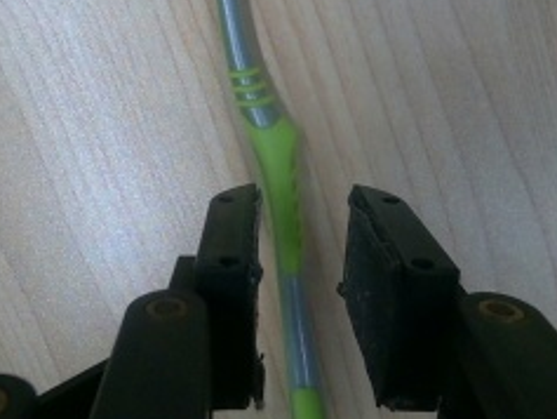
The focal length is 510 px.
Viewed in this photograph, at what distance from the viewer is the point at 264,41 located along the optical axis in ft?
0.407

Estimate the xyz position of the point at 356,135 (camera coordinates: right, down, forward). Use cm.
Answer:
(1.9, -1.9, 13.0)

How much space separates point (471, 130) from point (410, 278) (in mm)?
71

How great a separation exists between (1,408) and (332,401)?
4.21 inches

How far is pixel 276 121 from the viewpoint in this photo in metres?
0.119

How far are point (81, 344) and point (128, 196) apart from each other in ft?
0.147

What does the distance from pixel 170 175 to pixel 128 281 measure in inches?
1.24

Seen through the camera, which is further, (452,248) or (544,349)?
(452,248)

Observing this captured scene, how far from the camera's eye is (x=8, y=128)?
0.125 meters

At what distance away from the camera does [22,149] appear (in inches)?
4.99

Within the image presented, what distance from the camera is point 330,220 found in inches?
5.32

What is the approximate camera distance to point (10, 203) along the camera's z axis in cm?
13.0

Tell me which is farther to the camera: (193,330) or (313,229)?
(313,229)

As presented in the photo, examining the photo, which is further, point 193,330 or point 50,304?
point 50,304

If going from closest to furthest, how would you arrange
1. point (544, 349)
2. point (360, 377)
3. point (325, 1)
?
point (544, 349) < point (325, 1) < point (360, 377)

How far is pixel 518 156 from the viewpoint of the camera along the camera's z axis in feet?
0.438

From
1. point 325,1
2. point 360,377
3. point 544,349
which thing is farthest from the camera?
point 360,377

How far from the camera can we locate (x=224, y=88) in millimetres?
126

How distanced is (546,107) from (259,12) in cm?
7.5

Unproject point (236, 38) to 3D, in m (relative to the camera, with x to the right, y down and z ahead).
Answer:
(-0.010, -0.039, 0.116)

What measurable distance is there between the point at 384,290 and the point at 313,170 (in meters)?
0.057

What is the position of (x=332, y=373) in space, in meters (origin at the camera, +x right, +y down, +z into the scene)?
(0.015, 0.046, 0.145)

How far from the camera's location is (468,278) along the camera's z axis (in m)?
0.141
